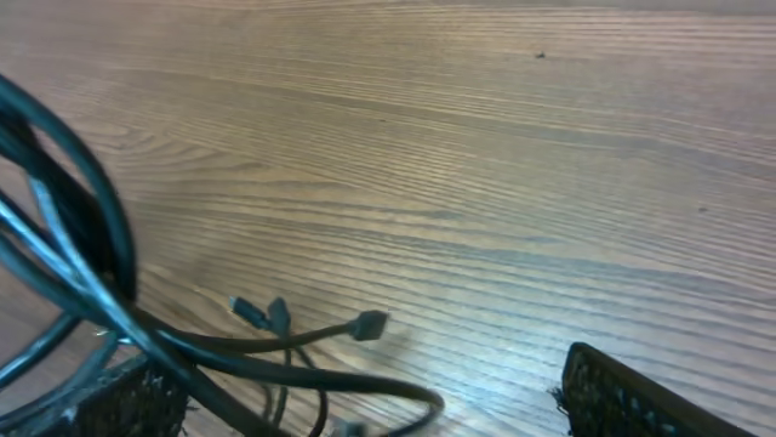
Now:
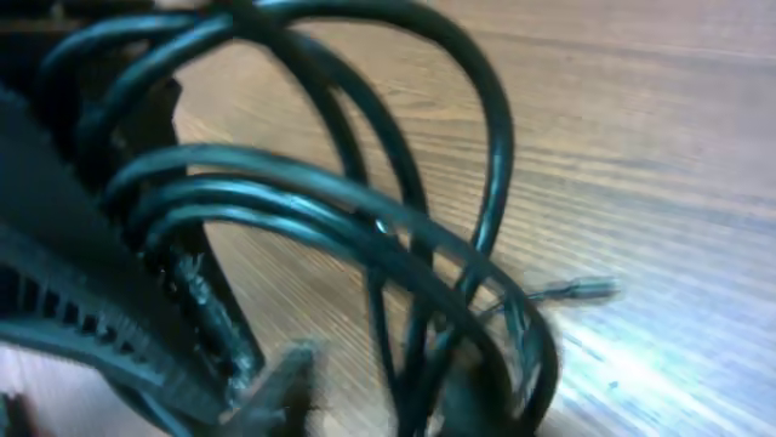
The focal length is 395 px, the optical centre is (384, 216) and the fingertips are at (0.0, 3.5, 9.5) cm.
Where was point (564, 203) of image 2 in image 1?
[386, 254]
